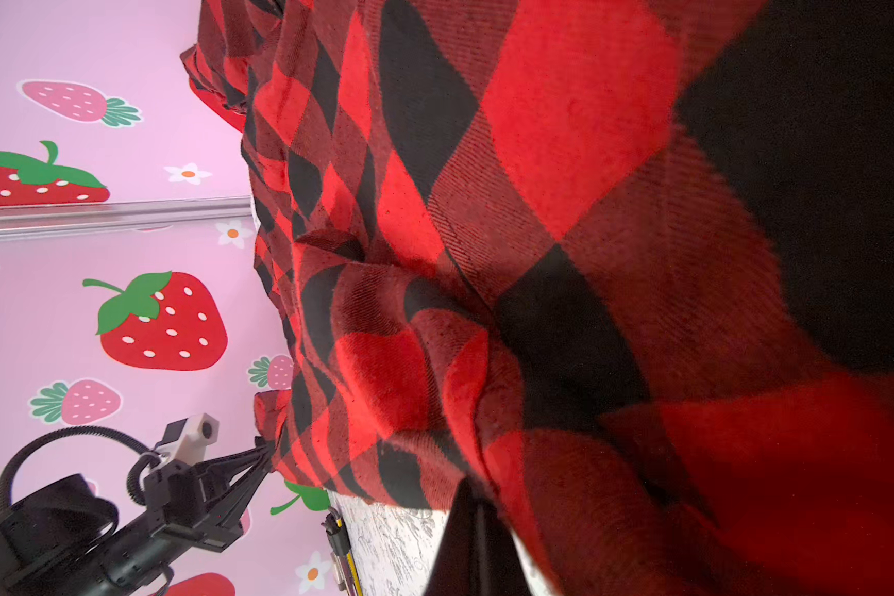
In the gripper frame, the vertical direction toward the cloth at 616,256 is up.
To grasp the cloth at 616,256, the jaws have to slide right.
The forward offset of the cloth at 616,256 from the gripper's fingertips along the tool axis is 0.2 inches.
